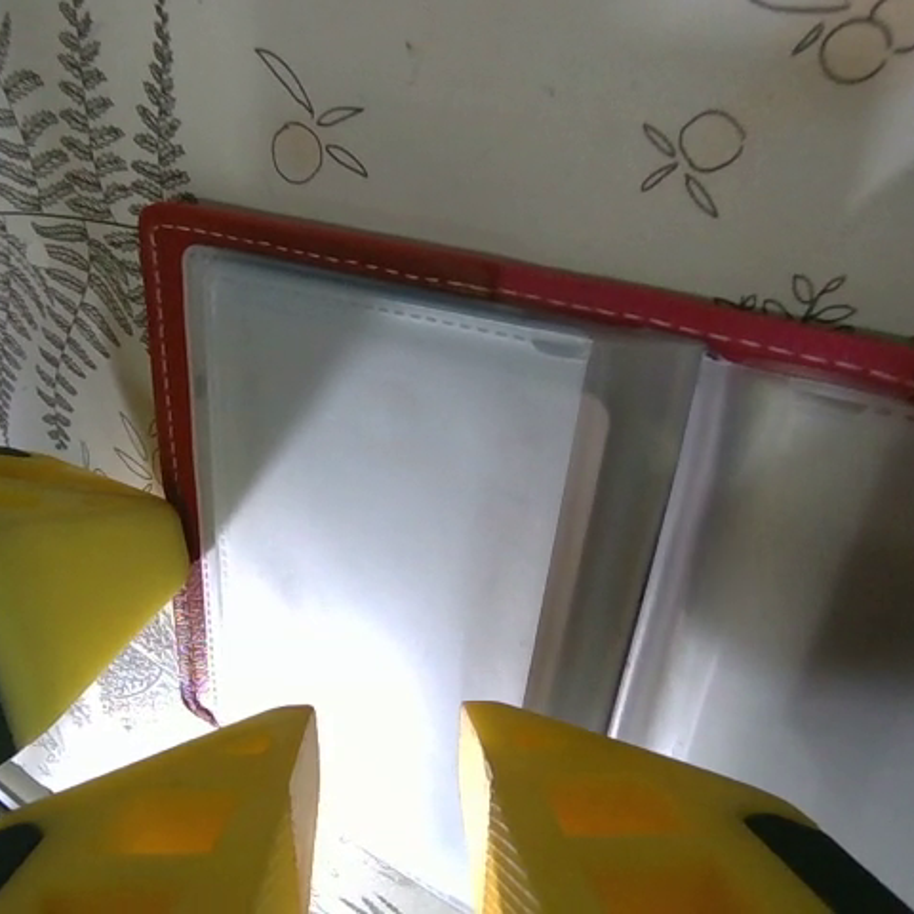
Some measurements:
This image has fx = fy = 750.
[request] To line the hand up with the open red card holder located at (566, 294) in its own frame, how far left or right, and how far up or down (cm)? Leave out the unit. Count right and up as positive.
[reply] 2.0, 5.3
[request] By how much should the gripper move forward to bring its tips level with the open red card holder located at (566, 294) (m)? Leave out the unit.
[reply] 0.014
